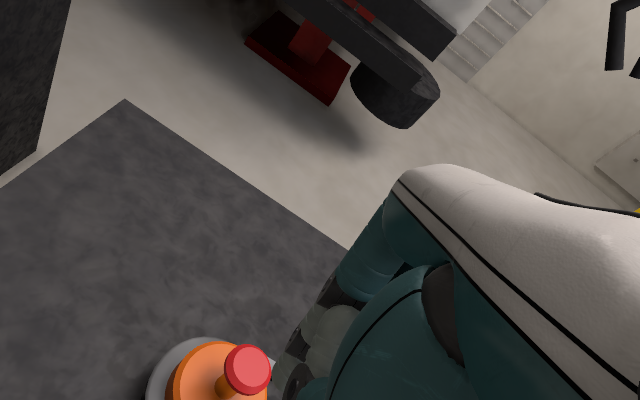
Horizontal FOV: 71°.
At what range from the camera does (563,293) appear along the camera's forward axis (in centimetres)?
6.3

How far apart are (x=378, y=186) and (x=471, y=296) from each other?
273.9 cm

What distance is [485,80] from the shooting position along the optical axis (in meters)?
5.054

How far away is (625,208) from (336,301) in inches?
259.19

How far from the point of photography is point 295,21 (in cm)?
355.9

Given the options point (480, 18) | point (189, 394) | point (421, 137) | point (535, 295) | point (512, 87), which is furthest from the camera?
point (512, 87)

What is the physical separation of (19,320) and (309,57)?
277.3cm

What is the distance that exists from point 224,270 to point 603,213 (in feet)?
2.364

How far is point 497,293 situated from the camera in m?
0.071

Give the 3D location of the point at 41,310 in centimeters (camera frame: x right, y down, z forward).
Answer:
(-35.0, 13.9, 56.8)

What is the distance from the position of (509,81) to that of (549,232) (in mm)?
5500

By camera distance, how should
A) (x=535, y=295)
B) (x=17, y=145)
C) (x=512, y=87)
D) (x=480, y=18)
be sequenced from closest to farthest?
(x=535, y=295) → (x=17, y=145) → (x=480, y=18) → (x=512, y=87)

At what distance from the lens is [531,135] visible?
17.320 feet

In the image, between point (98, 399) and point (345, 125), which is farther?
point (345, 125)

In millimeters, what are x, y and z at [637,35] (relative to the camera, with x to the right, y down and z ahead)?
(3123, -1618, 4441)

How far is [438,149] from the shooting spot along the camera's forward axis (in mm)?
3609

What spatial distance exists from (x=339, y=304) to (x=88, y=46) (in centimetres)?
238.0

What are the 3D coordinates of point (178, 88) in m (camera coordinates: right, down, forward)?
(-0.721, -0.568, 2.301)

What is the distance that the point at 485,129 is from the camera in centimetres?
451.5

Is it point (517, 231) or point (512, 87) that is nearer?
point (517, 231)

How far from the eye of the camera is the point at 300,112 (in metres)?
2.804

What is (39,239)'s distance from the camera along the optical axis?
619 mm

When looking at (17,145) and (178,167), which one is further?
(17,145)
